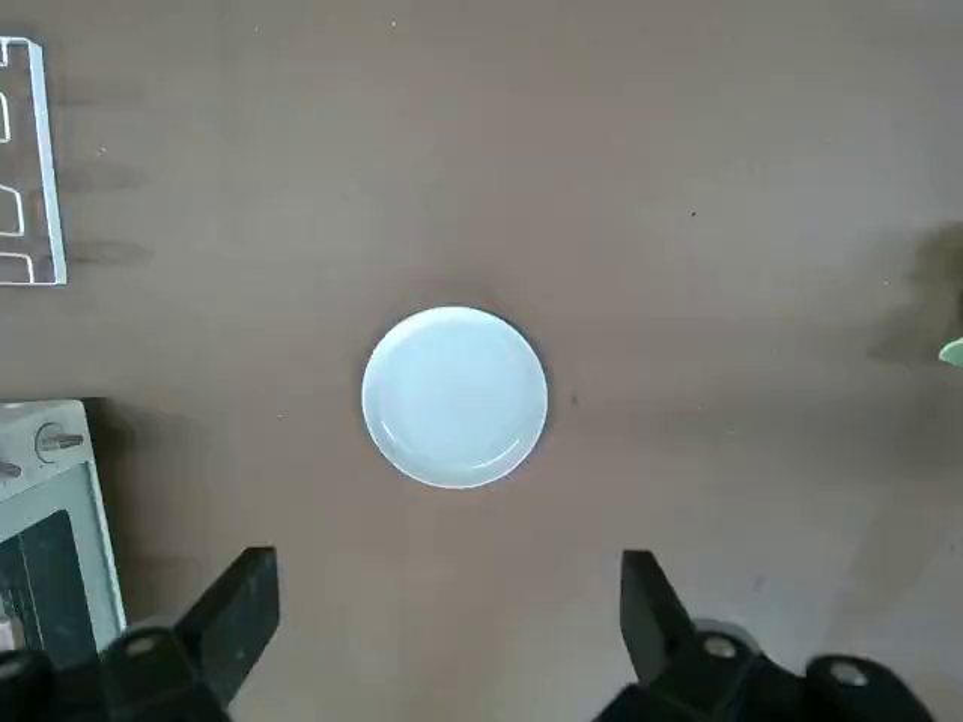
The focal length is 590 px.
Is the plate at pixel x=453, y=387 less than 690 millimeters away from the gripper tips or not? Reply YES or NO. YES
